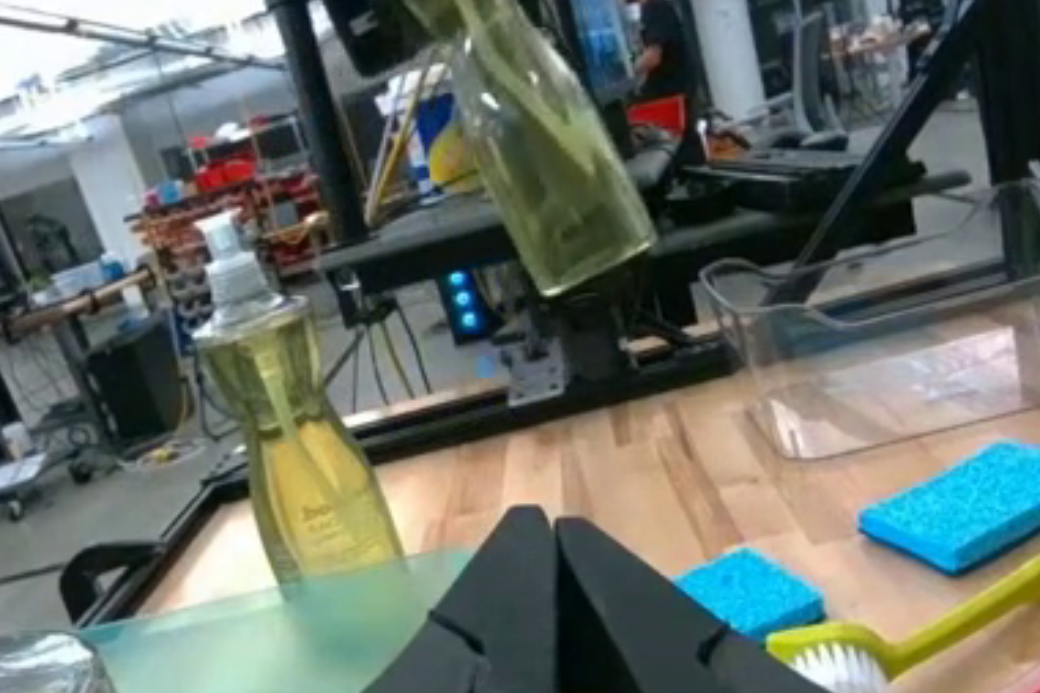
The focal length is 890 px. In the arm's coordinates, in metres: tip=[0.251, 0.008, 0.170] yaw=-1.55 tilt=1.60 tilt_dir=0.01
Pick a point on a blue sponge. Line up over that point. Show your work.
Blue sponge: pixel (1016, 486)
Spot straight below the gripper: below the picture
Offset right in the picture ≈ 0.209 m
Offset up in the picture ≈ 0.300 m
Picture right, in the arm's axes = (cos(yaw), sin(yaw)) = (cos(-1.55), sin(-1.55)) = (0.021, -1.000)
Picture up, in the arm's axes = (-sin(yaw), cos(yaw)) = (1.000, 0.021)
Move = offset right × picture right + offset up × picture up = 0.209 × (0.021, -1.000) + 0.300 × (1.000, 0.021) = (0.304, -0.203) m
New position = tip + move = (0.251, 0.008) + (0.304, -0.203) = (0.555, -0.195) m
Length of the move = √(0.304² + (-0.203)²) = 0.366 m
Lined up before moving (within 0.02 m)? 0.366 ≥ 0.02, so no
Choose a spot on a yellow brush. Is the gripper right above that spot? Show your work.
Yellow brush: pixel (841, 653)
Spot straight below the gripper: below the picture
Offset right in the picture ≈ 0.079 m
Offset up in the picture ≈ 0.177 m
Picture right, in the arm's axes = (cos(yaw), sin(yaw)) = (cos(-1.55), sin(-1.55)) = (0.021, -1.000)
Picture up, in the arm's axes = (-sin(yaw), cos(yaw)) = (1.000, 0.021)
Move = offset right × picture right + offset up × picture up = 0.079 × (0.021, -1.000) + 0.177 × (1.000, 0.021) = (0.179, -0.075) m
New position = tip + move = (0.251, 0.008) + (0.179, -0.075) = (0.430, -0.067) m
Length of the move = √(0.179² + (-0.075)²) = 0.194 m
Lined up (within 0.02 m)? 0.194 ≥ 0.02, so no
